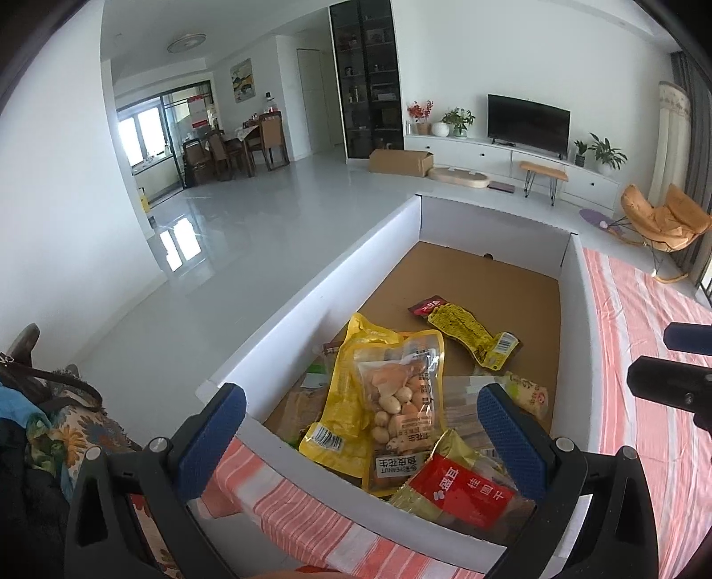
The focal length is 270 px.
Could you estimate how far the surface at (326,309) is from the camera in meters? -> 0.296
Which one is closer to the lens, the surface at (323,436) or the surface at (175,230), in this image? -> surface at (323,436)
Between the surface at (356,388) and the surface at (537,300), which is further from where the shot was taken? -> surface at (537,300)
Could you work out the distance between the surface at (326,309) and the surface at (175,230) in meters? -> 2.792
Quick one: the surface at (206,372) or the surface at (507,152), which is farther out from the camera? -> surface at (507,152)
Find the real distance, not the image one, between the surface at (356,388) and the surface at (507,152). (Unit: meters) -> 2.744
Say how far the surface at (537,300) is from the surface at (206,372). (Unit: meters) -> 1.168
